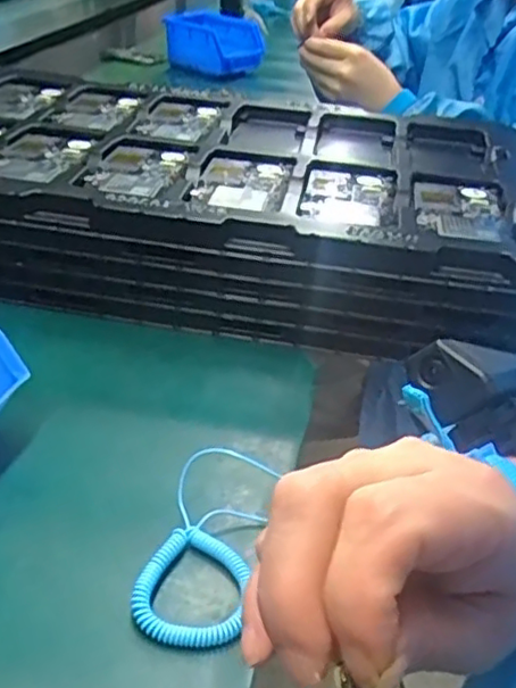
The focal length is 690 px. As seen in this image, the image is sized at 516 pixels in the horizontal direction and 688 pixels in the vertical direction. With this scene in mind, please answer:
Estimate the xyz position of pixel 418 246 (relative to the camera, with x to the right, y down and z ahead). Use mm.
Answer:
(104, -62, 463)

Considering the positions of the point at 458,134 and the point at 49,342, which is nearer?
the point at 49,342

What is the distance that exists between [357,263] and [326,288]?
27 millimetres

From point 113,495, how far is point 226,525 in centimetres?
6.8

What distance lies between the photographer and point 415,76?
0.97m

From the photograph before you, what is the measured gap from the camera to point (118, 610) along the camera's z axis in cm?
30.3

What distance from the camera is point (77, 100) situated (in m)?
0.68

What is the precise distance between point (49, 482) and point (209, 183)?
27.8 cm

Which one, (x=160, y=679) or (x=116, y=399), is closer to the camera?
(x=160, y=679)

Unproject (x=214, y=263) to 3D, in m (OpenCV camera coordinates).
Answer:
(-0.030, -0.054, 0.475)

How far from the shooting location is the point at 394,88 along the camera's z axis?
793mm

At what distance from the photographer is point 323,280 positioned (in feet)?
1.54

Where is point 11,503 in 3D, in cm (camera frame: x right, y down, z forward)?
(-12.9, 8.3, 34.8)

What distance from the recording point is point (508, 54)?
789 millimetres

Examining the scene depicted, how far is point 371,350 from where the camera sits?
0.49 metres

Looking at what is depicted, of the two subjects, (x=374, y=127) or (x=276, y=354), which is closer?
(x=276, y=354)

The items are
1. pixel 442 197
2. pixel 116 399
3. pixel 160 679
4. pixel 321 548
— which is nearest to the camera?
pixel 321 548

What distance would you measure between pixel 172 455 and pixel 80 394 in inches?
2.97

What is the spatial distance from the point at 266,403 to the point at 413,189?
0.757 feet

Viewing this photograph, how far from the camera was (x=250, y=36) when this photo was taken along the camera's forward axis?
1.15m

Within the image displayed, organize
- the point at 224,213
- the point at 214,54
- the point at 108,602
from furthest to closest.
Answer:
the point at 214,54 → the point at 224,213 → the point at 108,602

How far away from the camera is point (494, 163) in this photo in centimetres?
64.0

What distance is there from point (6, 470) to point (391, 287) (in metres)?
0.27
